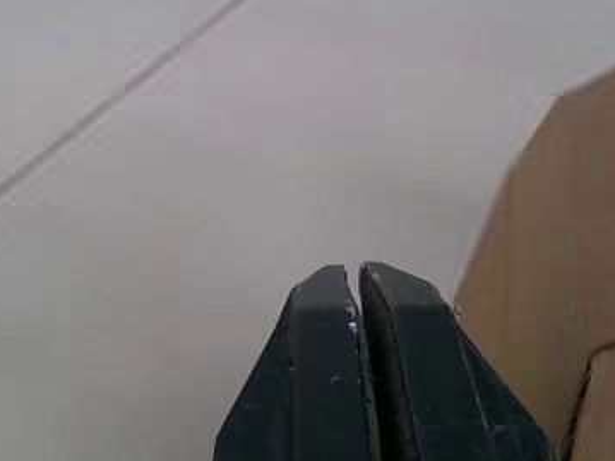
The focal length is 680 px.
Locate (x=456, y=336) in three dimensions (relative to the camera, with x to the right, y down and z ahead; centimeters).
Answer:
(1.6, 1.1, 7.2)

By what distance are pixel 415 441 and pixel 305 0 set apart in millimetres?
309

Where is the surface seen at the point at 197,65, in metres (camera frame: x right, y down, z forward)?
(-0.046, -0.069, 0.281)

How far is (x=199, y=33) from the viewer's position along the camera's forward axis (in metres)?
0.301

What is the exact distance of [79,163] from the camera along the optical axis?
22.7 centimetres

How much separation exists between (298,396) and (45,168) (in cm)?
18.4

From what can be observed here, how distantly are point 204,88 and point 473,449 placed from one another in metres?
0.230

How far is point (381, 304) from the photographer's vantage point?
7.8cm

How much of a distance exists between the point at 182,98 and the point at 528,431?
22.2cm

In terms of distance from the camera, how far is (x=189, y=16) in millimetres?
310

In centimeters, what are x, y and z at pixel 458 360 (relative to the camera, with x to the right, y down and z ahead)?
(1.5, 1.3, 6.9)

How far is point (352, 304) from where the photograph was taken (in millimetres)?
79

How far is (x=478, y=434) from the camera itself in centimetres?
6.2

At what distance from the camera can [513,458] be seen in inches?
2.39

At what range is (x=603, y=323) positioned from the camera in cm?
8.9

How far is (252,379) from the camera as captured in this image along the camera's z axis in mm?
70
